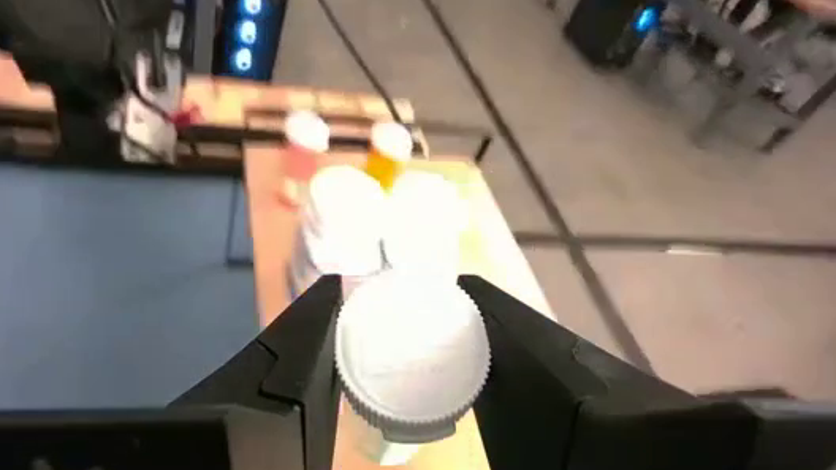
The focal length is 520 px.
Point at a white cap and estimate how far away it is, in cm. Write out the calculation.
Pixel: (410, 334)
Opposite edges: (412, 276), (412, 442)
Size in the image = 442 − 276 = 166 px
Physical size ≈ 2.7 cm
Distance from the camera = focal length × physical size ÷ size in the image = 520 × 2.7 ÷ 166 = 8.5 cm
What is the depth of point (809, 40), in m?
2.78
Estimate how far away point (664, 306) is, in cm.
182.0
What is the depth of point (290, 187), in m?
0.35
